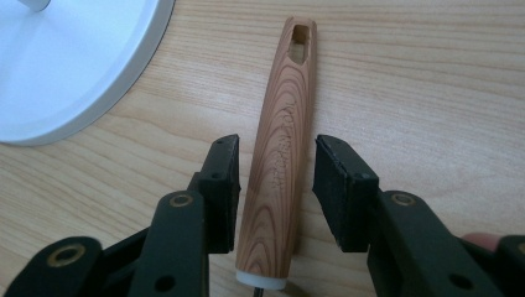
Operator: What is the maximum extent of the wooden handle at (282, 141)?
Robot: 11.9cm
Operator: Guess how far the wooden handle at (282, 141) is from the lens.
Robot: 11.1cm
